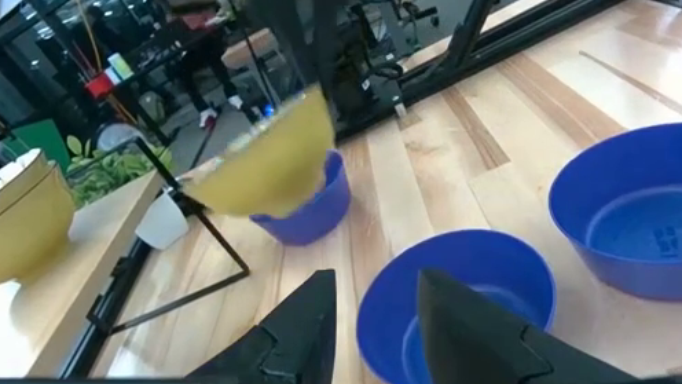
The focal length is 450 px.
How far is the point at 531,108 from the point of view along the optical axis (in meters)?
0.485

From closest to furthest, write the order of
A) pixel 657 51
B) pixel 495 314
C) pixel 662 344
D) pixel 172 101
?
pixel 495 314, pixel 662 344, pixel 657 51, pixel 172 101

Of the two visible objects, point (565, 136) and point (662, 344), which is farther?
point (565, 136)

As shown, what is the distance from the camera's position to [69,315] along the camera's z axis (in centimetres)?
28.0

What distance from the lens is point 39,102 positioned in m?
3.741

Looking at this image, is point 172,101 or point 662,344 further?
point 172,101

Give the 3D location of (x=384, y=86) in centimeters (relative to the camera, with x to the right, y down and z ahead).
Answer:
(6.3, -15.3, 65.5)

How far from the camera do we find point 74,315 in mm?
283

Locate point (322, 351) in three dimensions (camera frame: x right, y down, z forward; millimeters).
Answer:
(-3, 28, 76)

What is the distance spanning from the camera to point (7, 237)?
306 mm

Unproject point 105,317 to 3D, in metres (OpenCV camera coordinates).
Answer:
(-0.300, 0.159, 0.555)

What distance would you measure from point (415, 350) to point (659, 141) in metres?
0.220

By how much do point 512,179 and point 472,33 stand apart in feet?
0.862

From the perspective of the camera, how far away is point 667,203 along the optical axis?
11.92 inches

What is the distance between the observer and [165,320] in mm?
510

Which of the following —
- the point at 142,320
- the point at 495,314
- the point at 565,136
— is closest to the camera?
the point at 495,314

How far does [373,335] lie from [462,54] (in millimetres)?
433

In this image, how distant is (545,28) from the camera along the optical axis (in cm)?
59.1

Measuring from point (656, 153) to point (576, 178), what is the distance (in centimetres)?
5.5

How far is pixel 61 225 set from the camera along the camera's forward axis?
0.362 m

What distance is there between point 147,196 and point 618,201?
38.2 centimetres

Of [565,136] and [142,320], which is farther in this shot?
[142,320]

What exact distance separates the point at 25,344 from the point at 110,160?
376mm
